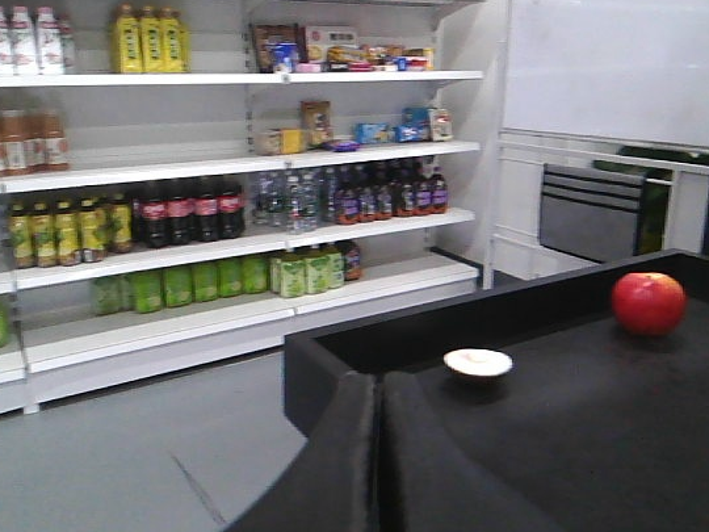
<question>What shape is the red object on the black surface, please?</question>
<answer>It is roughly round, like a ball.</answer>
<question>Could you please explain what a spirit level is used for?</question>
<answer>A spirit level is used to check whether a surface is perfectly horizontal or vertical.</answer>
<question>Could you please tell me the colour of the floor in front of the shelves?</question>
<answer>Grey.</answer>
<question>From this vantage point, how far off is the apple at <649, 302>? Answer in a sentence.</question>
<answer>The z-distance from the camera to the apple at <649, 302> is 87 centimeters.</answer>
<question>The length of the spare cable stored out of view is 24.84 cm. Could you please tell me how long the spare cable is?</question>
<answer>24.84 cm.</answer>
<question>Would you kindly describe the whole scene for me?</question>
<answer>The view shows a shop-like room with white shelves holding rows of bottled drinks and small packaged goods. In the foreground is a black surface with a raised edge, holding a round red item that looks like an apple and a small pale dish-like object. A grey floor lies between the black surface and the shelves.</answer>
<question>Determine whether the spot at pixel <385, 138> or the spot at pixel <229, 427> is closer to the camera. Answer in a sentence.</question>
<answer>Depth-wise, of the spot at pixel <385, 138> and the spot at pixel <229, 427>, the nearer is the spot at pixel <229, 427>.</answer>
